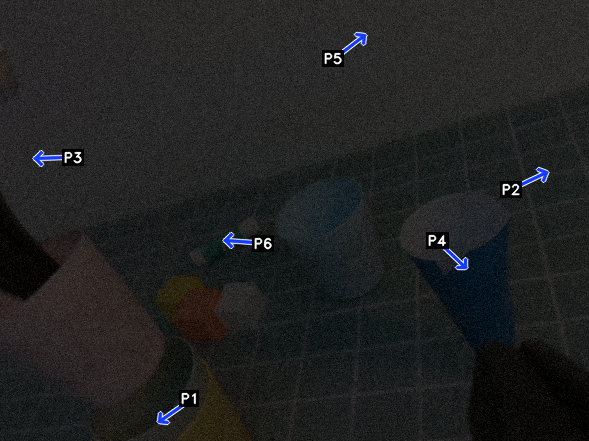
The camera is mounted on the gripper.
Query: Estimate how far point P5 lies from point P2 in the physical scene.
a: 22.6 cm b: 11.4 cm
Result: a: 22.6 cm
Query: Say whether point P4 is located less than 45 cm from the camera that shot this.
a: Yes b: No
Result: a: Yes
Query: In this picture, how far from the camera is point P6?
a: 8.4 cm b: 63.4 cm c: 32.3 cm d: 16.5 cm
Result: b: 63.4 cm
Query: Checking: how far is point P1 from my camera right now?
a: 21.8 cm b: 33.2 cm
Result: b: 33.2 cm
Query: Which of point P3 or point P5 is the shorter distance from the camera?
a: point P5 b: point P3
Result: a: point P5
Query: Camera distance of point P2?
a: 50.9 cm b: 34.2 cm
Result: a: 50.9 cm
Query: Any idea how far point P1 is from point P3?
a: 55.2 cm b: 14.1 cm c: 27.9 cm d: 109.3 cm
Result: a: 55.2 cm
